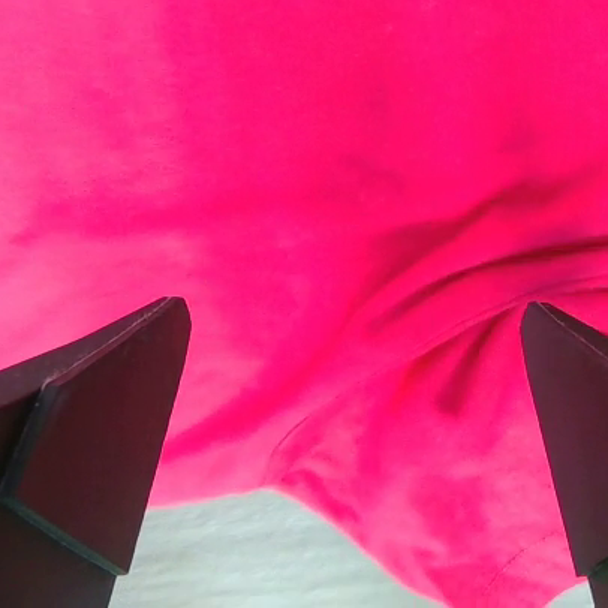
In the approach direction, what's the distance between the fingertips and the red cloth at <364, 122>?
2.2in
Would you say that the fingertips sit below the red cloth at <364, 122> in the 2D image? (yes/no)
yes
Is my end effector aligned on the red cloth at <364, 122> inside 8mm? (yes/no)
no
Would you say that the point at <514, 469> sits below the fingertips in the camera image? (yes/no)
yes
